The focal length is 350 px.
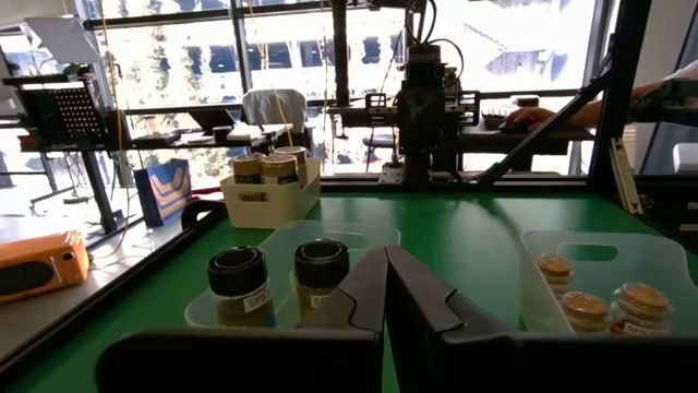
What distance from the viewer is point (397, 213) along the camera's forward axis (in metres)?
0.643

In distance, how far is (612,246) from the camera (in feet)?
1.117

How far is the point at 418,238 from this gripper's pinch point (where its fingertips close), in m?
0.443

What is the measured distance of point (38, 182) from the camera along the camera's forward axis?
3.591 meters

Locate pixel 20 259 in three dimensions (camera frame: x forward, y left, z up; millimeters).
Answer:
(1953, 1854, -330)

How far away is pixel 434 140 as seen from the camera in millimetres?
721

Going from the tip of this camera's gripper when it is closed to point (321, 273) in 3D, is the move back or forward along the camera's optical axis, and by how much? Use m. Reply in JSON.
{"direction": "forward", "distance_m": 0.155}

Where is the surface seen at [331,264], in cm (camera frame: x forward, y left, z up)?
(26.6, 1.6, -4.8)

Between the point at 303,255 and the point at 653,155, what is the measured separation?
10.647 ft

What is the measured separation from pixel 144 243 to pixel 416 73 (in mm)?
2663

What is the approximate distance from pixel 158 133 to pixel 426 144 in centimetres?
203.5

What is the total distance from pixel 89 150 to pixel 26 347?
231.5cm

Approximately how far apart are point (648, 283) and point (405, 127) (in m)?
0.470

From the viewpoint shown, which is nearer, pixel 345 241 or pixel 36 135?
pixel 345 241

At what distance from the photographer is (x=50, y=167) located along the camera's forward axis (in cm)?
354.0

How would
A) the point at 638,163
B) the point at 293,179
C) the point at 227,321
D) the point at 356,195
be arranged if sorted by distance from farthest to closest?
the point at 638,163, the point at 356,195, the point at 293,179, the point at 227,321

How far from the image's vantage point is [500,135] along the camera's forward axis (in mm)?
995

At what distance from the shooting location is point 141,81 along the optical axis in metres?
3.398

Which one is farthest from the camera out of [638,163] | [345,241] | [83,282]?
[638,163]

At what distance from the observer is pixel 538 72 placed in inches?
119.41

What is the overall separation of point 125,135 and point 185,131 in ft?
1.172

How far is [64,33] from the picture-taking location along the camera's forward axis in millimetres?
3055

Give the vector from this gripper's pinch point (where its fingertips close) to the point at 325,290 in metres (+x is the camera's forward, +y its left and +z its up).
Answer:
(0.160, 0.030, -0.050)

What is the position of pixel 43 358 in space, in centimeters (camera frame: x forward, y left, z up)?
(32.9, 29.1, -14.9)

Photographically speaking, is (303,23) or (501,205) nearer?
(501,205)

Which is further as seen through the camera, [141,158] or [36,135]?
[141,158]

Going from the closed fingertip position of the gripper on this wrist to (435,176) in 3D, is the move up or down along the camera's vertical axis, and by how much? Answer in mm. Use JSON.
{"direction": "up", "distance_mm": 73}
